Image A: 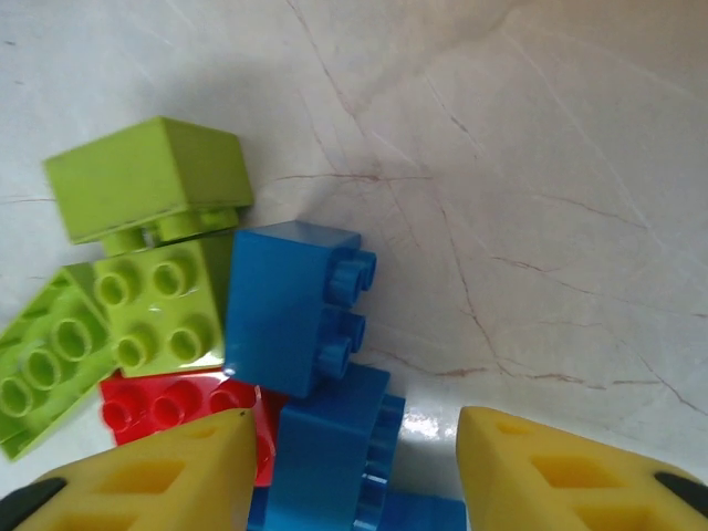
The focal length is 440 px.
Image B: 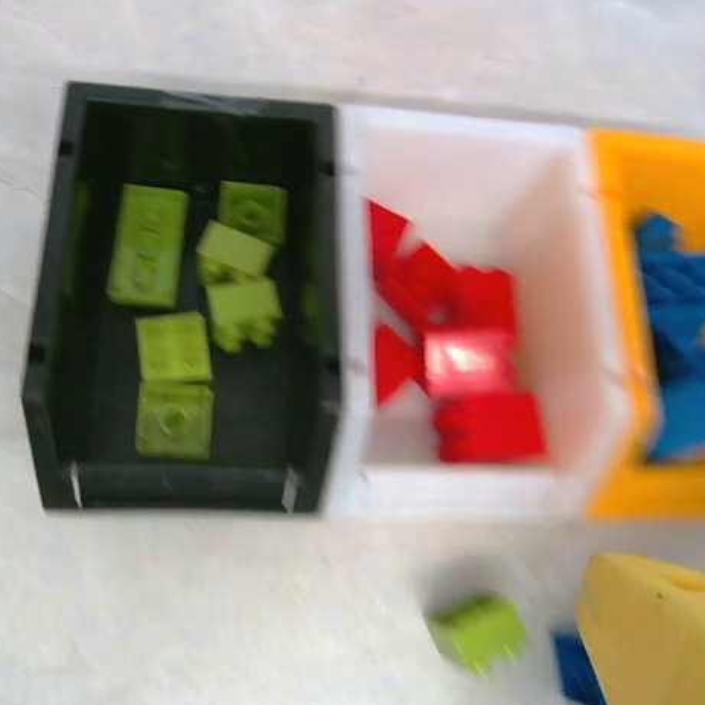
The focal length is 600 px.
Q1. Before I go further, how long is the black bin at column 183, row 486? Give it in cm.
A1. 18.1 centimeters.

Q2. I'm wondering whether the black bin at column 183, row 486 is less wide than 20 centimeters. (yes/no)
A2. Yes.

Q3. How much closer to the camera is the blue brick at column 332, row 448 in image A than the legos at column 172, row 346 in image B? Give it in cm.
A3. 20.0 centimeters.

